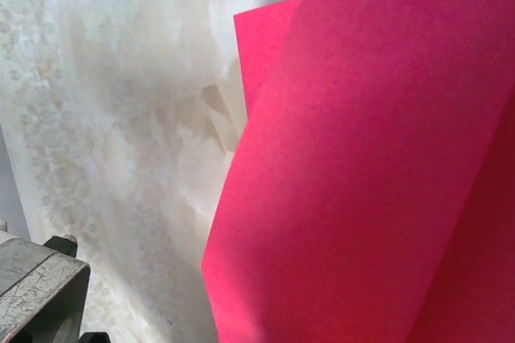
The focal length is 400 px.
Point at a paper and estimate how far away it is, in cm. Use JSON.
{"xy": [374, 114], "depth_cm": 7.4}
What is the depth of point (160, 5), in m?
0.131
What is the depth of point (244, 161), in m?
0.090
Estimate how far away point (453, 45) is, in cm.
6.3
